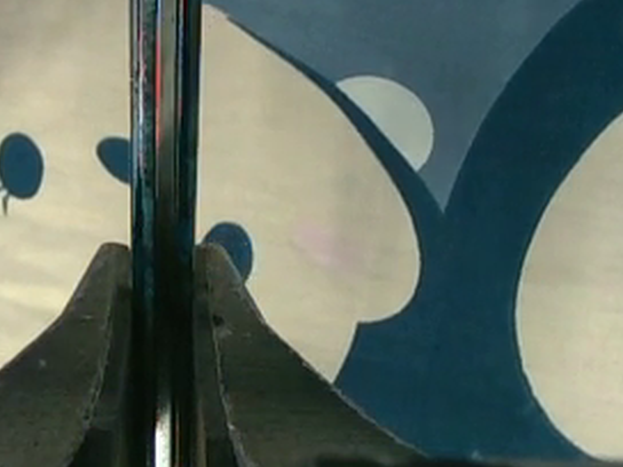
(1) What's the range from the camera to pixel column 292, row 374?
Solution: Approximately 9.5 cm.
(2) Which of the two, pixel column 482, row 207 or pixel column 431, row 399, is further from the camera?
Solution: It's pixel column 431, row 399.
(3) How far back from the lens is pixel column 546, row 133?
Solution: It's 17.3 cm away.
